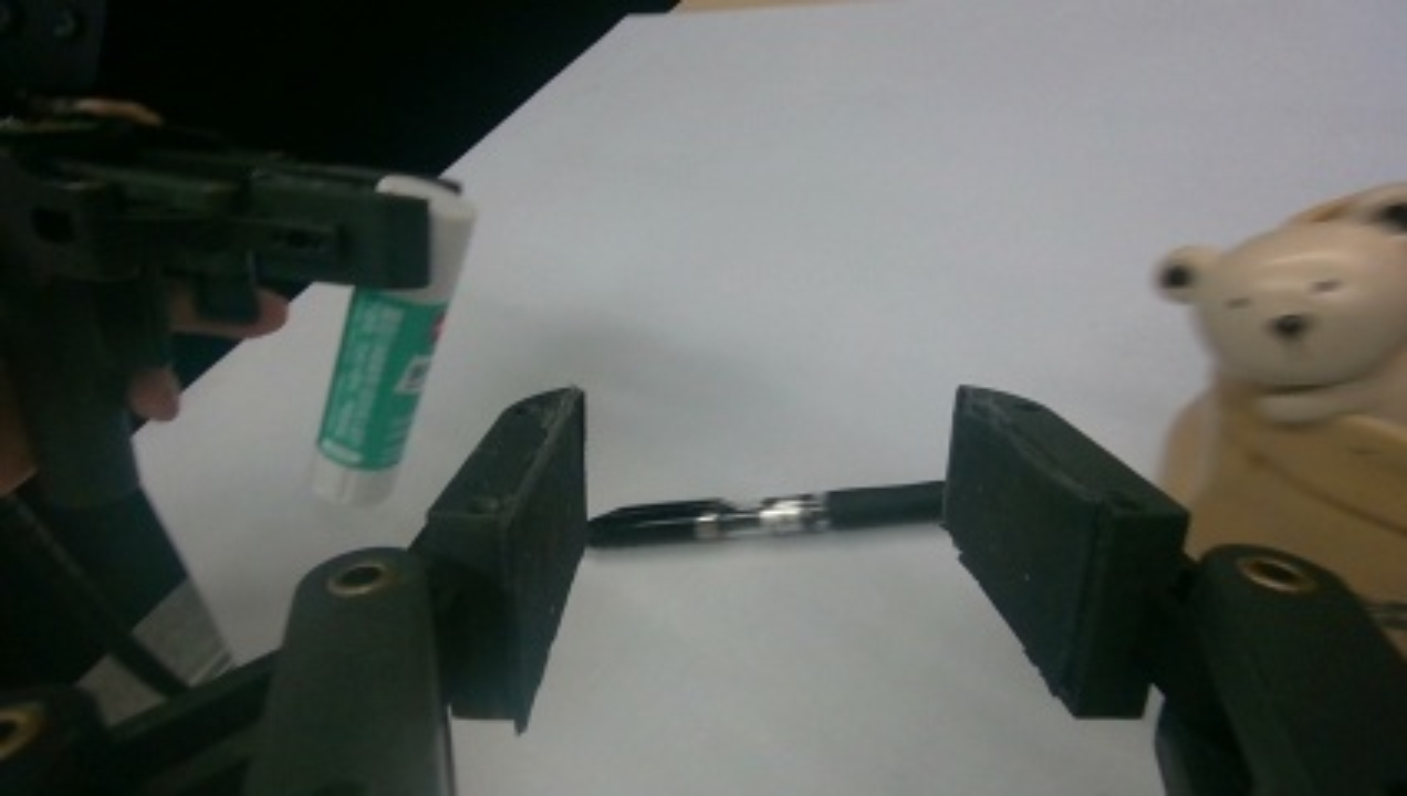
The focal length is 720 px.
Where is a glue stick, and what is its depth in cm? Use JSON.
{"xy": [393, 323], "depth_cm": 19.2}
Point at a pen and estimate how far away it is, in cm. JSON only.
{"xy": [847, 509], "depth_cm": 21.6}
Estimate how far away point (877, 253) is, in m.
0.297
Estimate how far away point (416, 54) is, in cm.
110.7
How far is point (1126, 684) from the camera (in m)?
0.074
